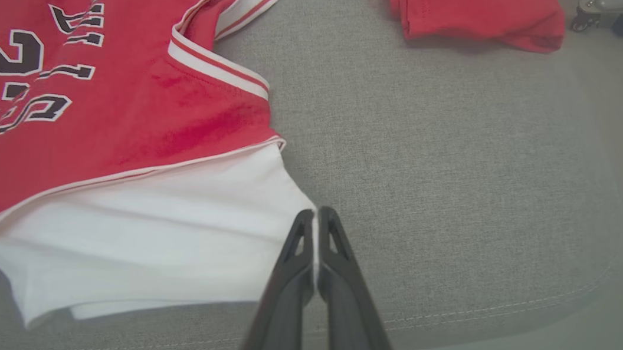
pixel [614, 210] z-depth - 20.6cm
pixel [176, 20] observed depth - 23.2cm
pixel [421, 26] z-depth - 22.6cm
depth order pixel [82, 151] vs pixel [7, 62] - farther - Pixel [7, 62]
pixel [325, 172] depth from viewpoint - 20.6cm
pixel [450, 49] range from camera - 24.2cm
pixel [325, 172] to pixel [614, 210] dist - 21.7cm
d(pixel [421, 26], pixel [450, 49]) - 3.5cm
